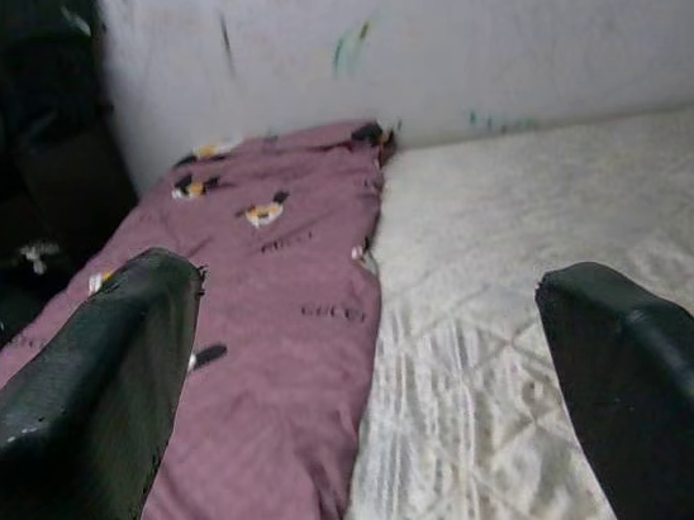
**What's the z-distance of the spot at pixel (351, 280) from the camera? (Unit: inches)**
About 31.0 inches.

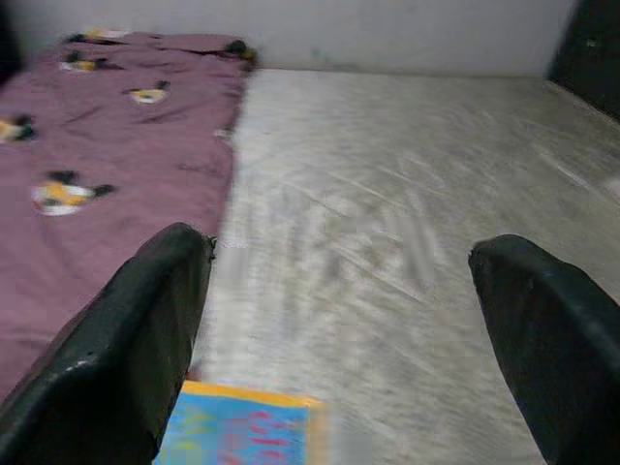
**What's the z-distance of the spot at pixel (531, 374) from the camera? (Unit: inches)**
About 3.0 inches.

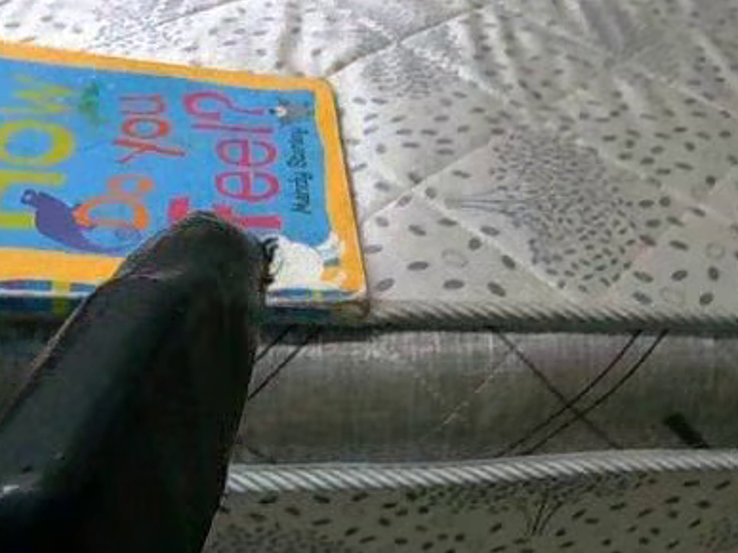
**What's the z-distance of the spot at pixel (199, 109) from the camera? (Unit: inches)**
About 15.4 inches.

